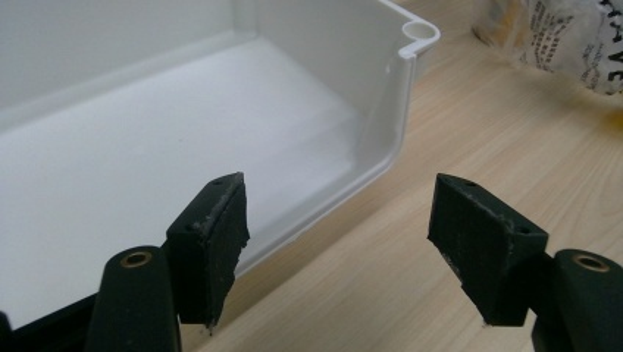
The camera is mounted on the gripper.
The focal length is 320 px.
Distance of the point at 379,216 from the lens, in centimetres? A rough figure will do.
18 cm from the camera.
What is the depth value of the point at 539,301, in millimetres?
The depth is 67 mm.
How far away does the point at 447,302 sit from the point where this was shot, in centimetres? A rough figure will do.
That's 16 cm.
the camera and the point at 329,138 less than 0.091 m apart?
No.
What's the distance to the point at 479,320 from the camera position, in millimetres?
Around 151 mm.
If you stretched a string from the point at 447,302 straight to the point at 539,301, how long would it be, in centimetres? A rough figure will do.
~10 cm
